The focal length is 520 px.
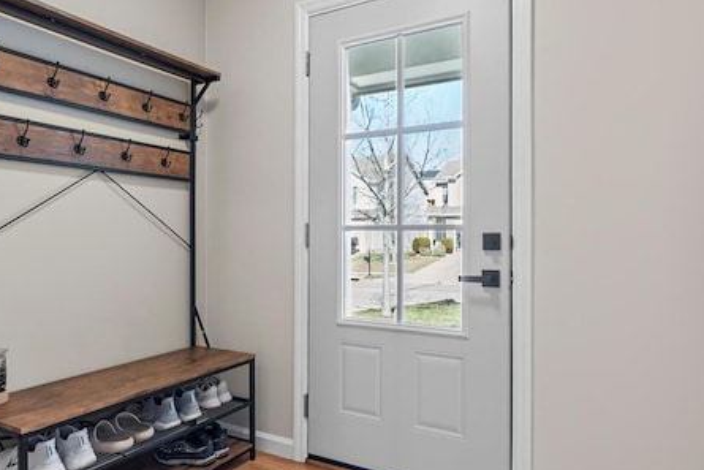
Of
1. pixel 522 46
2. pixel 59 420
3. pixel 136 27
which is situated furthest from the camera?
pixel 136 27

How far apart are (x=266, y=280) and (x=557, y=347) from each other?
1.35 meters

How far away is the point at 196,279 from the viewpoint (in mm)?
2700

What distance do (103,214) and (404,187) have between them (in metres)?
1.29

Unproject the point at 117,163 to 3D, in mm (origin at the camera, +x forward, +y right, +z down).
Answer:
(2275, -1014, -309)

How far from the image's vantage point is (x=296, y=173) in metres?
2.42

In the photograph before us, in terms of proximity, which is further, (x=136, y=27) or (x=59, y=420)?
(x=136, y=27)

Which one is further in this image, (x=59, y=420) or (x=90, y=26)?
(x=90, y=26)

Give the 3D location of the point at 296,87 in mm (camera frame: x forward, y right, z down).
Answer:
(2431, -257, -685)

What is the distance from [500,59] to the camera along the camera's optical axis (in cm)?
197

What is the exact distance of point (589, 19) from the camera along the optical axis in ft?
5.90

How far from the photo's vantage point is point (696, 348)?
1.64m

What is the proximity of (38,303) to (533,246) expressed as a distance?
6.14ft

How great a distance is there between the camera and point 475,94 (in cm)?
202

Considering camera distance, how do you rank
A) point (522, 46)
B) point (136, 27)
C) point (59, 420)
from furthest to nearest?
1. point (136, 27)
2. point (522, 46)
3. point (59, 420)

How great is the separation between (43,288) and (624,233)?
2.13m

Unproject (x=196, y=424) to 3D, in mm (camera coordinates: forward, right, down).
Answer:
(2184, -644, 790)

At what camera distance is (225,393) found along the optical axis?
244 cm

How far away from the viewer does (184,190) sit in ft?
8.60

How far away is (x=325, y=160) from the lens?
238 centimetres

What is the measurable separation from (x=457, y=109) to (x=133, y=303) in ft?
5.41

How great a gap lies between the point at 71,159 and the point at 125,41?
0.52 meters

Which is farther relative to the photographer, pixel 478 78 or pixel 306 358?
pixel 306 358
